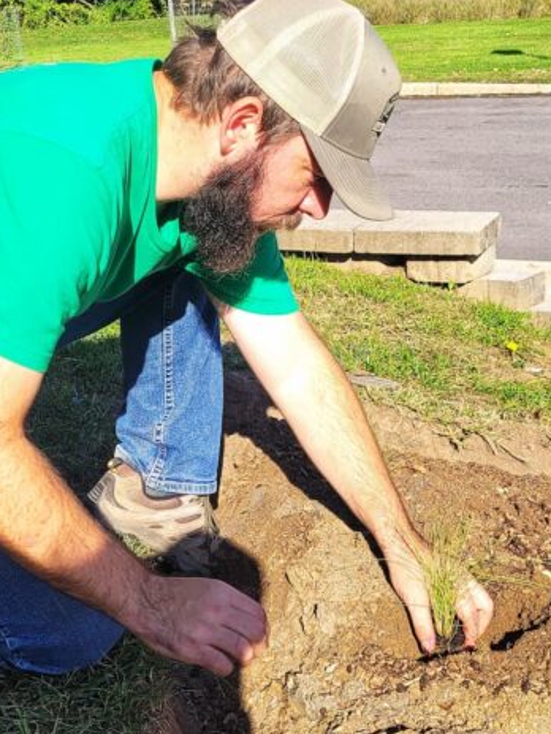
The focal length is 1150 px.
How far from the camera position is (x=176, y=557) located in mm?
3156

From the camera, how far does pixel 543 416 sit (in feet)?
13.4

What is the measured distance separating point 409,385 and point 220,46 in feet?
7.55

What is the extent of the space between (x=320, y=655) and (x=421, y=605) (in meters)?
0.29

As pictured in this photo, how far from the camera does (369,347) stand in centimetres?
467

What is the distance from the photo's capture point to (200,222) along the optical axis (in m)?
2.28

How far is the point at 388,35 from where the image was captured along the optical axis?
2357 cm

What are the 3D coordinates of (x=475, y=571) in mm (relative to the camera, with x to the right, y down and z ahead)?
(527, 543, 3102)

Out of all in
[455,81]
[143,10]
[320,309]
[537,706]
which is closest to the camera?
[537,706]

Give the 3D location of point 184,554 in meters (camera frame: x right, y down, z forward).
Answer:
(-0.25, 0.52, 3.15)

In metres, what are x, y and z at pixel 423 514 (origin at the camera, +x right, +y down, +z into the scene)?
(0.42, 0.42, 3.32)

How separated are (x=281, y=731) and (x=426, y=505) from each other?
3.03 ft

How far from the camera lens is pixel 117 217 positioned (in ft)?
6.98

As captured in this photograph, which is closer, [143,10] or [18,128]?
[18,128]

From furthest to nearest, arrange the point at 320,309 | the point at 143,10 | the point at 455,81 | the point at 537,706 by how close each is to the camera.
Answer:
the point at 143,10, the point at 455,81, the point at 320,309, the point at 537,706

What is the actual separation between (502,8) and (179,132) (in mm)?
25907

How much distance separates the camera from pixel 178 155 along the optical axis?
2261 millimetres

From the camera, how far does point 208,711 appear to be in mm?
2784

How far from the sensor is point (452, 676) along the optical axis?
2.73m

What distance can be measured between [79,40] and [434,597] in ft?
81.5

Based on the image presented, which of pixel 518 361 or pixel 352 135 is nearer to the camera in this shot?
pixel 352 135

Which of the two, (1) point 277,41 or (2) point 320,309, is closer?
(1) point 277,41

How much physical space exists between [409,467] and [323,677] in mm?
999
